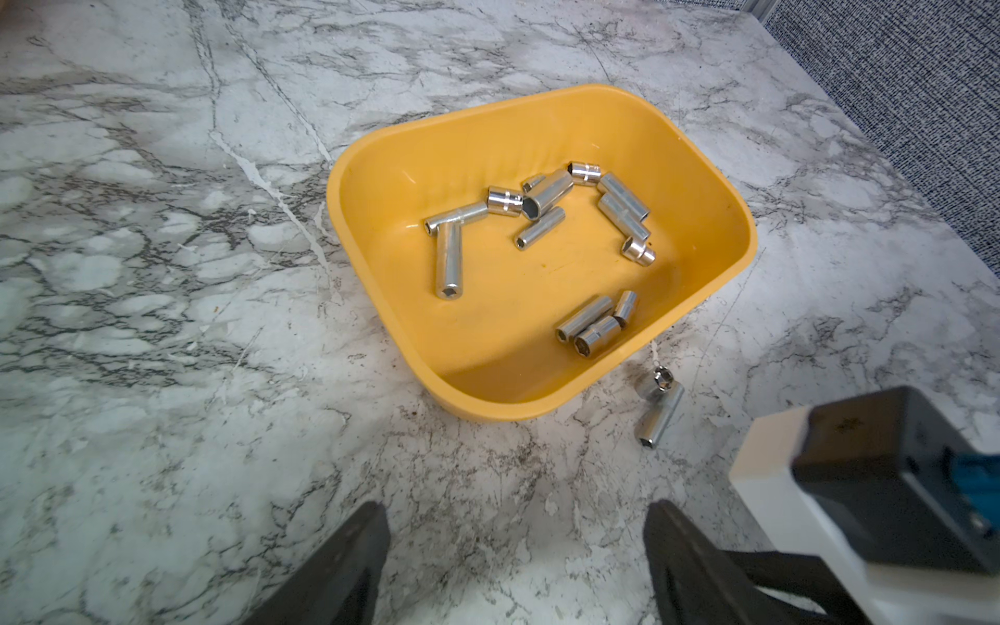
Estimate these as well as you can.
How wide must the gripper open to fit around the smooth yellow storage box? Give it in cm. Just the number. 15.5
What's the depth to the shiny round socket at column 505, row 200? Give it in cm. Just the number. 24.3
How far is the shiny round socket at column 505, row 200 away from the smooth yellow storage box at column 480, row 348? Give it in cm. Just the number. 10.0
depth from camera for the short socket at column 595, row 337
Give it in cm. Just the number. 21.6
